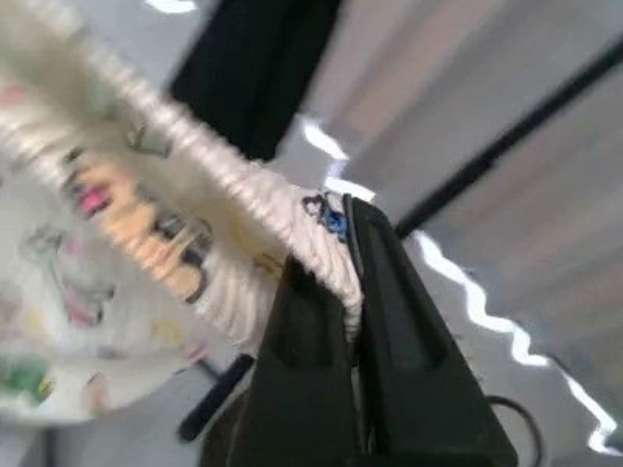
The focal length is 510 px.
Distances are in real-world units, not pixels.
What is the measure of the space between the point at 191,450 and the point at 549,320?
109.0 cm

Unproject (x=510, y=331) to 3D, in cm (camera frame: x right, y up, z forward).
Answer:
(61.7, -30.5, 158.1)

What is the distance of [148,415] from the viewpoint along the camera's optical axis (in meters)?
0.972

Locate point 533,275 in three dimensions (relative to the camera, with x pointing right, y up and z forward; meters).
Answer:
(0.623, -0.118, 1.429)

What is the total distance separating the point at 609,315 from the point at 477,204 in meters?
0.466

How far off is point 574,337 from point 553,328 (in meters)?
0.059

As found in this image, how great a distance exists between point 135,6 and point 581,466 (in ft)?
6.016

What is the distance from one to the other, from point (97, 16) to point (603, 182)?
53.85 inches

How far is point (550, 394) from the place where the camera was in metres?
1.551

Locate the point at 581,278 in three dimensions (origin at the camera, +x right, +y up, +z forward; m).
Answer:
(0.720, -0.120, 1.355)

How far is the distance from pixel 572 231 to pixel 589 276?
14.6 cm

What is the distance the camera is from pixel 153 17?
1.423 m

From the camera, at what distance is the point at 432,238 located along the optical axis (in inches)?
61.24

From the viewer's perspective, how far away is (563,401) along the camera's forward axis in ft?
5.123

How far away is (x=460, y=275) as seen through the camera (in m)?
1.576

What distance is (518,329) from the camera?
1590mm

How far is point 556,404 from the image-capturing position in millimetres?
1549

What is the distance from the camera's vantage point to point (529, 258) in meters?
1.413
